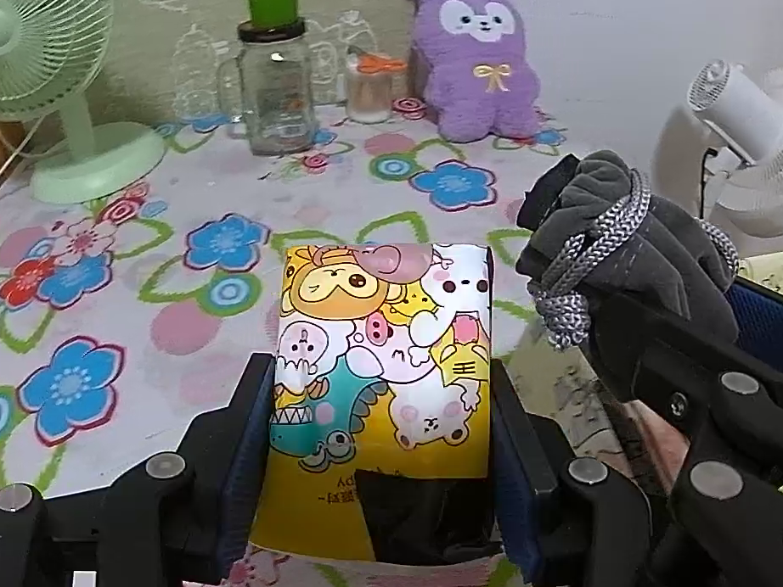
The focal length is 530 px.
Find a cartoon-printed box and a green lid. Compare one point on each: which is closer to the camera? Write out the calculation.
Cartoon-printed box: pixel (382, 343), depth ~ 10.7 cm
Green lid: pixel (273, 6), depth ~ 47.8 cm
Comparison: 10.7 < 47.8
Closer to the camera: cartoon-printed box
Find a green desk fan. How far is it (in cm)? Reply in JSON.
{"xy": [14, 6], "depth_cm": 33.4}
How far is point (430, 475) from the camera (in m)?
0.091
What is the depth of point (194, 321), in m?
0.355
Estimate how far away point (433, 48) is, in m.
0.566
